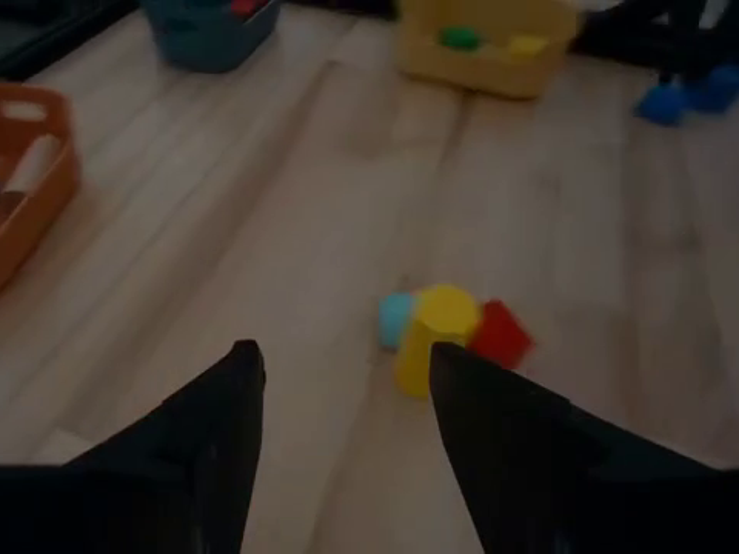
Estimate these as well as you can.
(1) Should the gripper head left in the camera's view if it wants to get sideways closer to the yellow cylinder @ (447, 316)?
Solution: no
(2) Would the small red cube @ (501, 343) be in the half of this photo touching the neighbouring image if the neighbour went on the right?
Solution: yes
